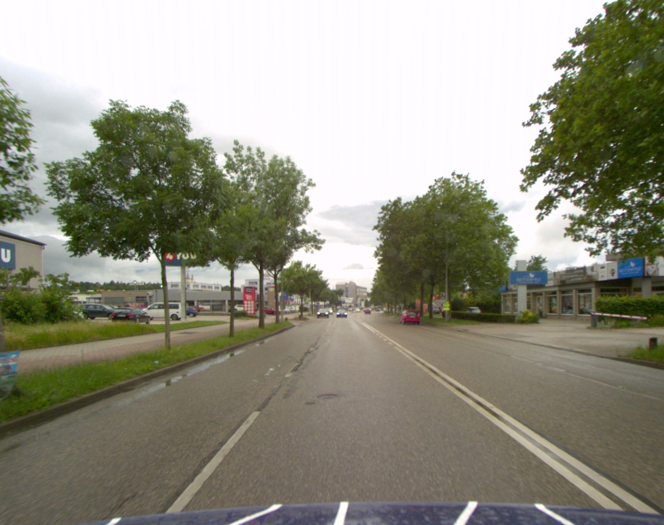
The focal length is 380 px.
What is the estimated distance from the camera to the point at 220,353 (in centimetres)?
1416

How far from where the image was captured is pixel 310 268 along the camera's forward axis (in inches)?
2135

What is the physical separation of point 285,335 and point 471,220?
20.8 m

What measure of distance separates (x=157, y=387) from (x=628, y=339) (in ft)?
63.9

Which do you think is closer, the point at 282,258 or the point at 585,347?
the point at 585,347

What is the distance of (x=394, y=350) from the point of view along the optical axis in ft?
45.7

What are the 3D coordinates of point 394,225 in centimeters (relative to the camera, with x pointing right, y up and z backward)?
(665, 372, -4053)

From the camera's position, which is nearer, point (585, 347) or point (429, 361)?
point (429, 361)

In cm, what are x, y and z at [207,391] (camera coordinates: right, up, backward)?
(-266, -277, -798)

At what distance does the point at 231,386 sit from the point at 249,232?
1009 cm

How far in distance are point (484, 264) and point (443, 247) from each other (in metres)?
4.10

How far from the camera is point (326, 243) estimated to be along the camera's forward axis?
3367 cm

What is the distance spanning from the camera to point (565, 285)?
3941cm

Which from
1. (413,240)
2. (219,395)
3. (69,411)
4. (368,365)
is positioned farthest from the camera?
(413,240)

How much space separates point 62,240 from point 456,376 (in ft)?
38.6

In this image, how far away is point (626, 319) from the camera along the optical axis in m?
22.9

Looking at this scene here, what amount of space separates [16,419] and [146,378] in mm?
3629

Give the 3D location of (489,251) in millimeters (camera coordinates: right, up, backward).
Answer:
(14310, 873, -34335)

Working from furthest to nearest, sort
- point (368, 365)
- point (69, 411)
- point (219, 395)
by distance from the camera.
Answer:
point (368, 365), point (219, 395), point (69, 411)

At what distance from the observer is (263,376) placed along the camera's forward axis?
940cm

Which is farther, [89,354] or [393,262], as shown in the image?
[393,262]

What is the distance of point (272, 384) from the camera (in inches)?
333

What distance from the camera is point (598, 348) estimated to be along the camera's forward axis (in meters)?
14.7
